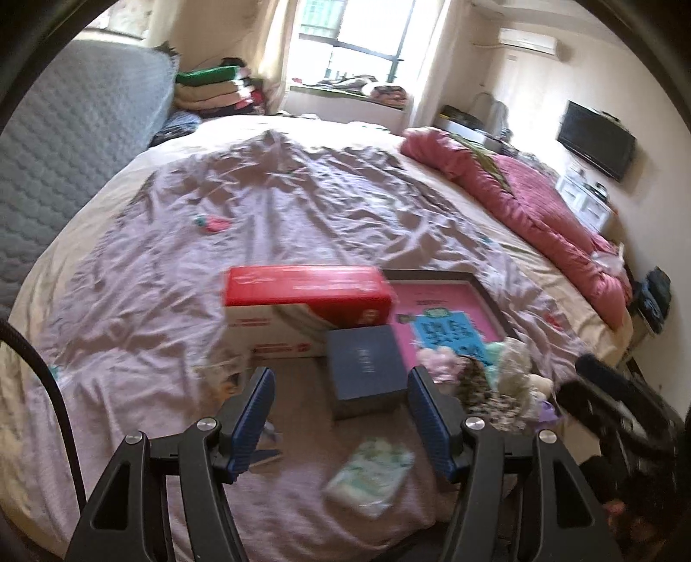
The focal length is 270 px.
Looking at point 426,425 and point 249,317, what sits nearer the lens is point 426,425.
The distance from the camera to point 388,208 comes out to 63.7 cm.
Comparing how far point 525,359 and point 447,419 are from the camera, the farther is point 525,359.
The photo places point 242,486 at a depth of 18.2 cm.
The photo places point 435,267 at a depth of 48.9 cm.
